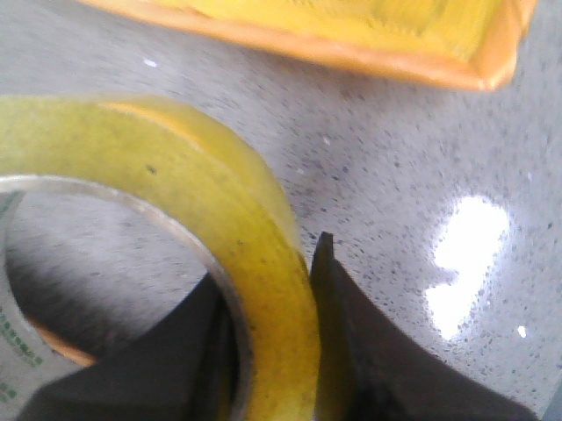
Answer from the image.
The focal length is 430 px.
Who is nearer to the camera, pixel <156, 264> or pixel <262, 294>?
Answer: pixel <262, 294>
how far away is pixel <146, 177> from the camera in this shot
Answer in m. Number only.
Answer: 0.086
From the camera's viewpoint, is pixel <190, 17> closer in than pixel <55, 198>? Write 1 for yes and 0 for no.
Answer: 1
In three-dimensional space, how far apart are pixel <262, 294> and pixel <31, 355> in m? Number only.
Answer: 0.105
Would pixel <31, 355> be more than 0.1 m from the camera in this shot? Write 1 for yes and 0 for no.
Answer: 1
